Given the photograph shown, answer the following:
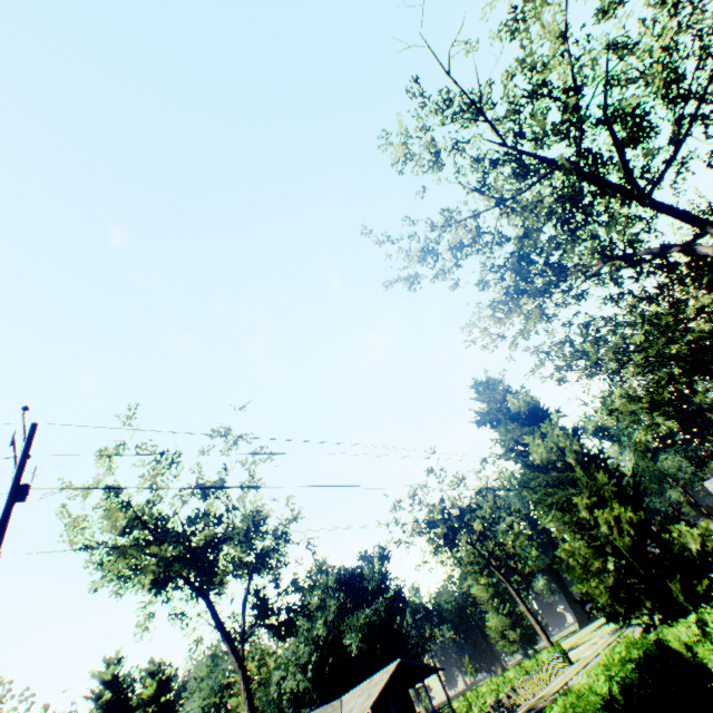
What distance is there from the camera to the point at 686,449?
253ft

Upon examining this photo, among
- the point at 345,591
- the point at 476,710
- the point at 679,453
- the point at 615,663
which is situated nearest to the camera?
the point at 615,663

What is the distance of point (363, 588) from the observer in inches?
2256

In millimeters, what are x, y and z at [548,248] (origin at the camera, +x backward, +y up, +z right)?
(-19203, 5791, 10352)

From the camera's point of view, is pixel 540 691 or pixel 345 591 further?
pixel 345 591

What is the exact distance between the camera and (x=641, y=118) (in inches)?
499

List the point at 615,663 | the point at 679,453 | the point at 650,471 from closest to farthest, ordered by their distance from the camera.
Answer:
the point at 615,663, the point at 679,453, the point at 650,471

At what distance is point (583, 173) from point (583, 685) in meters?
17.7

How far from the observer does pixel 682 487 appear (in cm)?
7412

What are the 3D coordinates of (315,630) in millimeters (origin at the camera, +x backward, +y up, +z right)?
(-52031, -39918, -5935)

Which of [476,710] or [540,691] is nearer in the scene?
[540,691]

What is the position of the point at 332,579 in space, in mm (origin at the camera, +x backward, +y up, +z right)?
(-56031, -35107, -3765)

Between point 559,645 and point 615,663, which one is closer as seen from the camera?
point 615,663

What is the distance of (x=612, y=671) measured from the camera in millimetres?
9234

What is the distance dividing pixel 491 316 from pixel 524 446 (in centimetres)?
943

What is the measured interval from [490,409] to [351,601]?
4965 cm

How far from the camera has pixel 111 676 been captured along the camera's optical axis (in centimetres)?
5084

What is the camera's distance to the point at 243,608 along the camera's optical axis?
23984 millimetres

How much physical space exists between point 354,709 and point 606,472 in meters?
33.6

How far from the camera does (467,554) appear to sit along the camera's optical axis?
64.6 m

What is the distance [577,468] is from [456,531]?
106 feet

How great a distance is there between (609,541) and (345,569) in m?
52.1

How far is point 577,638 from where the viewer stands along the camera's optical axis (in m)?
59.8
